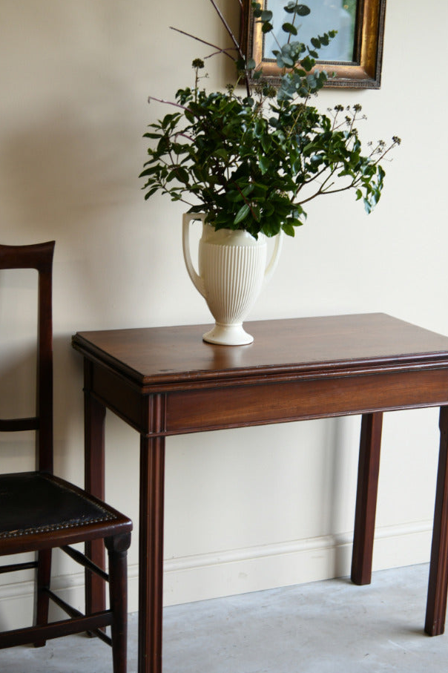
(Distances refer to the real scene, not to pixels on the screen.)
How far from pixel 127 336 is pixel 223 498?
64 centimetres

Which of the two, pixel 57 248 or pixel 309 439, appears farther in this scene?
pixel 309 439

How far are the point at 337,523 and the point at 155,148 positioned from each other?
4.37 feet

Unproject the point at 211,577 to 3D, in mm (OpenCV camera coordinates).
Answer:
(-40, 736, 2546)

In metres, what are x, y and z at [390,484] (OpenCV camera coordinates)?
(0.56, 0.49, 2.77)

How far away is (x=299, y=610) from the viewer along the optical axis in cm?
250

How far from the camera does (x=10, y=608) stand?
2313mm

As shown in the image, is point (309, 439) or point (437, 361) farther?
point (309, 439)

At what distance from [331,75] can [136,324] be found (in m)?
0.89

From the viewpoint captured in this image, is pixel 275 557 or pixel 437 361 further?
pixel 275 557

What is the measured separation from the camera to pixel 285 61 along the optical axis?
6.80ft

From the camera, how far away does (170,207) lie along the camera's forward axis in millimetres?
2323

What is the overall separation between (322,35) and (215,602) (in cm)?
170

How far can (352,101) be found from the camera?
96.9 inches

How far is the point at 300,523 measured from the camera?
267cm

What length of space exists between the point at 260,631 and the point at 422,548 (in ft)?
2.43

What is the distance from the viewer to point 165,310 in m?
2.39

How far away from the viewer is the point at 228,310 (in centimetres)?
212

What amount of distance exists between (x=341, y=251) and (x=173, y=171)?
716 millimetres

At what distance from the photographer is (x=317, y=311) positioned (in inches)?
101

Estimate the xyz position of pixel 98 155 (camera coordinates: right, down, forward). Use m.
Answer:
(-0.34, -0.48, 2.23)
